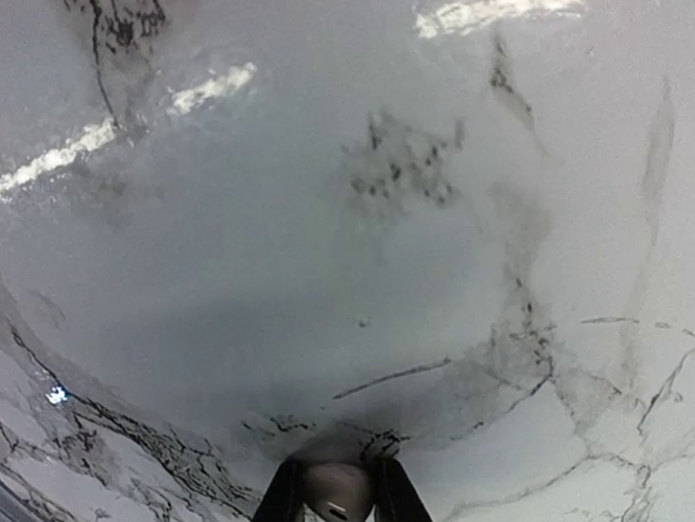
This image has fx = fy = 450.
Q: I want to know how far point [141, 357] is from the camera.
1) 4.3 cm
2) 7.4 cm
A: 2) 7.4 cm
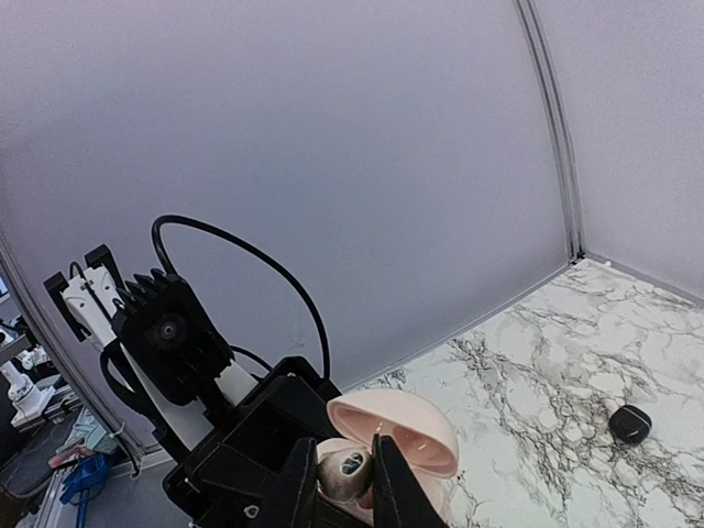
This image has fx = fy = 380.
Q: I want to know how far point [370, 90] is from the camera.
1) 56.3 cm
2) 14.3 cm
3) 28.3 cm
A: 1) 56.3 cm
